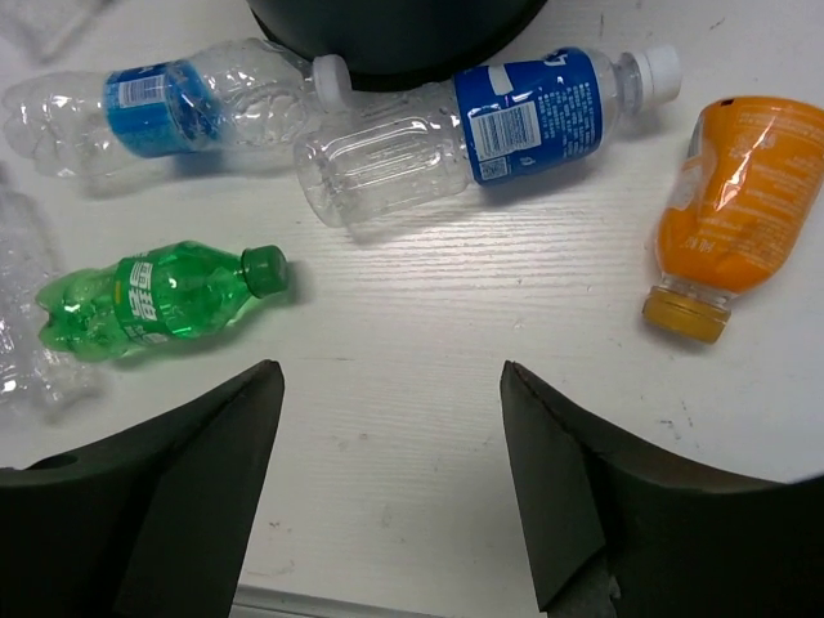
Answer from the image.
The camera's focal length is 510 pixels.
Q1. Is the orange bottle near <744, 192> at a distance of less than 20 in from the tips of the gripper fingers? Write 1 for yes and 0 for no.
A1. 1

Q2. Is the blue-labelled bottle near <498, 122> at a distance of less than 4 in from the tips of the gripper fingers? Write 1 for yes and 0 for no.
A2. 0

